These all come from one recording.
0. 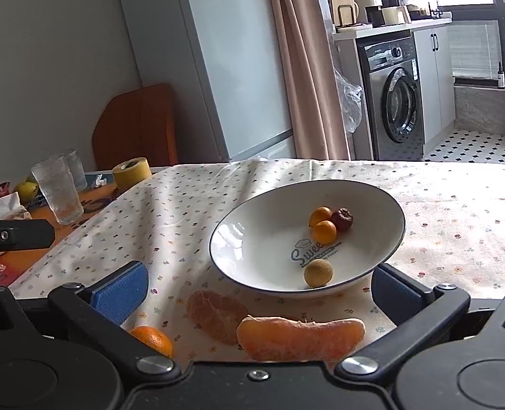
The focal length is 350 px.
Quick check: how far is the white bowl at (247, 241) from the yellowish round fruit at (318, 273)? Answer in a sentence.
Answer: The estimated distance from the yellowish round fruit at (318, 273) to the white bowl at (247, 241) is 0.11 m.
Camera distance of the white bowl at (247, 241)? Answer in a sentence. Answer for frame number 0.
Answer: In camera coordinates, the white bowl at (247, 241) has a depth of 0.40 m.
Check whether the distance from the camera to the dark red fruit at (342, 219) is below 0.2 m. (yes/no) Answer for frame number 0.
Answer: no
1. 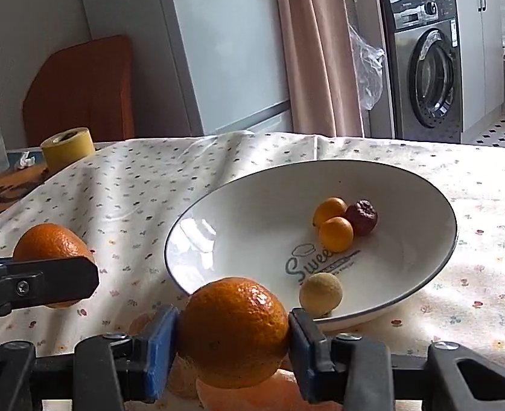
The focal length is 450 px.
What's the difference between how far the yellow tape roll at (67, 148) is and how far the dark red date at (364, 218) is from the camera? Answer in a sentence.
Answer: The depth gap between the dark red date at (364, 218) and the farther yellow tape roll at (67, 148) is 0.28 m.
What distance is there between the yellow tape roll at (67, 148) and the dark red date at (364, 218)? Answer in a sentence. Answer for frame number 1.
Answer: A straight line from the yellow tape roll at (67, 148) to the dark red date at (364, 218) would be 0.46 m long.
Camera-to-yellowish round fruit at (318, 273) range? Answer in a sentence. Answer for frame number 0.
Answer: The yellowish round fruit at (318, 273) appears at a camera distance of 0.31 m.
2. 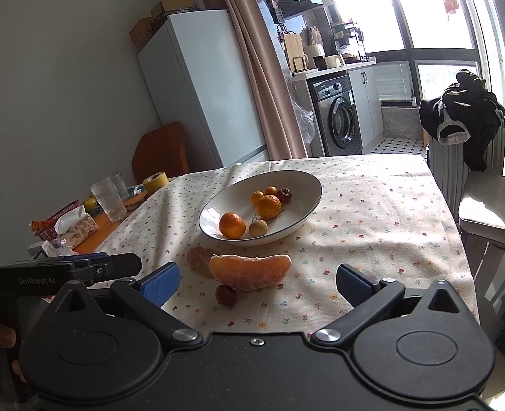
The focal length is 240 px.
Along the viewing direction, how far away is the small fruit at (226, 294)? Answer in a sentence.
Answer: The distance between the lens and the small fruit at (226, 294) is 0.27 m.
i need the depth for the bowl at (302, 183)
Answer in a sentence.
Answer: Along the camera's viewing axis, the bowl at (302, 183) is 0.42 m out.
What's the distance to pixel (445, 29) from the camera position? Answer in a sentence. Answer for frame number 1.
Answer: The depth of pixel (445, 29) is 1.79 m.
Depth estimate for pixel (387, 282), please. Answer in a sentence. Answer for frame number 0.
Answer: The depth of pixel (387, 282) is 0.12 m.
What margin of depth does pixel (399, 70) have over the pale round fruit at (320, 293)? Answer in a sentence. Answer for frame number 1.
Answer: Along the viewing axis, pixel (399, 70) lies beyond the pale round fruit at (320, 293) by 1.36 m.
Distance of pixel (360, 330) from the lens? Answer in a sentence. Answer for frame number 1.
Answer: Relative to the camera, pixel (360, 330) sits at a depth of 0.26 m.
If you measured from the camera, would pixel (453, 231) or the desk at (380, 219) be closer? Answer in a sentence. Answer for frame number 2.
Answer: Of pixel (453, 231) and the desk at (380, 219), the camera is closer to pixel (453, 231).
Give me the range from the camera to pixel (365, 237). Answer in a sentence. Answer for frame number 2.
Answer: The camera depth at pixel (365, 237) is 0.29 m.
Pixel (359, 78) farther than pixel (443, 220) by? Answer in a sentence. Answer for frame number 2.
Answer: Pixel (359, 78) sits deeper in the scene than pixel (443, 220), by 1.71 m.
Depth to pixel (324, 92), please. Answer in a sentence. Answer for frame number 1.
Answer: The estimated depth of pixel (324, 92) from the camera is 1.31 m.
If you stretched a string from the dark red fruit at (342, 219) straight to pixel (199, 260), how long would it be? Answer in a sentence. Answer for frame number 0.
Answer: The direct distance between the dark red fruit at (342, 219) and pixel (199, 260) works out to 0.17 m.
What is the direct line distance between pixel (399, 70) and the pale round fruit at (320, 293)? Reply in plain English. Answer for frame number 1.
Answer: Straight-line distance, pixel (399, 70) to the pale round fruit at (320, 293): 1.57 m.
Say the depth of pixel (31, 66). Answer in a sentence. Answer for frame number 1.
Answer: Pixel (31, 66) lies at roughly 1.29 m from the camera.
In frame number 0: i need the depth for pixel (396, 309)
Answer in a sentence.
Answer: The distance between the lens and pixel (396, 309) is 0.11 m.
